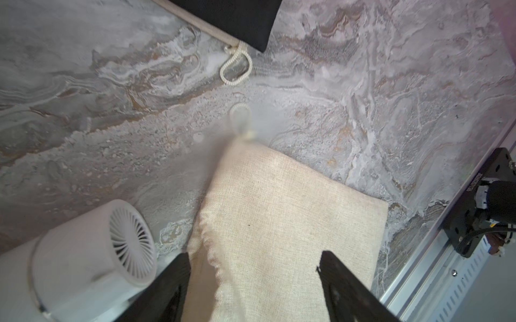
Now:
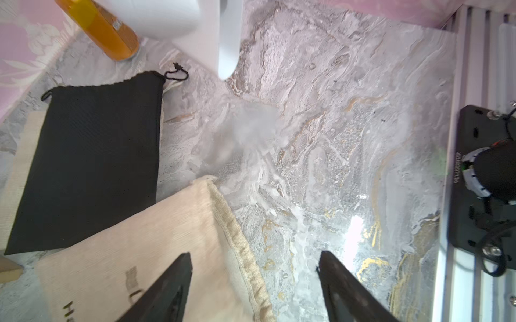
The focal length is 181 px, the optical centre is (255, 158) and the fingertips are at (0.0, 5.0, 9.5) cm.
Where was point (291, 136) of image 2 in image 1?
[397, 72]
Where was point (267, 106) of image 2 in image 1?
[393, 27]
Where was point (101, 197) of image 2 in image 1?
out of view
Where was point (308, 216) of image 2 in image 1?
[376, 147]
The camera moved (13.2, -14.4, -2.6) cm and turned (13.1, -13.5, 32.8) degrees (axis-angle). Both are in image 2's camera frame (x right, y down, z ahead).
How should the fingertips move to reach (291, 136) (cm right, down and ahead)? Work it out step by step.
In image 1: (397, 72)
Lens distortion: small
Without the rotation = (397, 72) rotated by (-13.1, 13.5, -32.8) degrees = (384, 30)
Disparity in y = 30 - 136 = -106 px
Pixels from centre = 30 - 158 = -128 px
Depth = (focal length * move down - pixels from centre * move ahead) / disparity = (181 * (-14.4) - (-128) * (-2.6)) / (-106) = (-2606.4 - 332.8) / (-106) = -2939.2 / (-106) = 27.7 cm
Right of the camera ≈ 5.4 cm
Down from the camera ≈ -3.1 cm
From the fingertips = (right, down, depth) - fingertips = (5.4, -3.1, 27.7) - (0.0, 5.0, 9.5) = (5.4, -8.1, 18.2) cm
Is that point where the fingertips would close? no
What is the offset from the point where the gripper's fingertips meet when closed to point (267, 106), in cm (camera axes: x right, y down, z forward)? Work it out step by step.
In image 1: (393, 27)
Lens distortion: small
Without the rotation = (393, 27) rotated by (-13.1, 13.5, -32.8) degrees = (349, 5)
Disparity in y = 5 - 106 = -101 px
Pixels from centre = 5 - 158 = -153 px
Depth = (focal length * move down - pixels from centre * move ahead) / disparity = (181 * (-14.4) - (-153) * (-2.6)) / (-101) = (-2606.4 - 397.8) / (-101) = -3004.2 / (-101) = 29.7 cm
Right of the camera ≈ 1.9 cm
Down from the camera ≈ -8.0 cm
From the fingertips = (right, down, depth) - fingertips = (1.9, -8.0, 29.7) - (0.0, 5.0, 9.5) = (1.9, -13.0, 20.2) cm
Is that point where the fingertips would close? no
